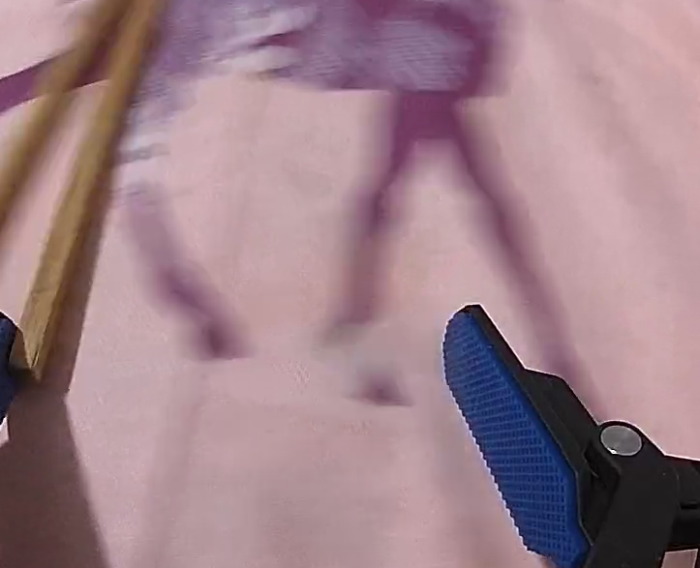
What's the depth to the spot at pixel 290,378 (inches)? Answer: About 4.7 inches
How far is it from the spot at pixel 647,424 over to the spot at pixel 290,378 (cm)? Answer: About 8.1 centimeters
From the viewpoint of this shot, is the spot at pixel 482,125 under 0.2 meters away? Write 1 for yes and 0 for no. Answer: 1
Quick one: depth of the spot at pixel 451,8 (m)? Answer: About 0.174 meters
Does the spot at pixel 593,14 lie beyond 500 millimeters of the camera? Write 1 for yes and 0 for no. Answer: 0
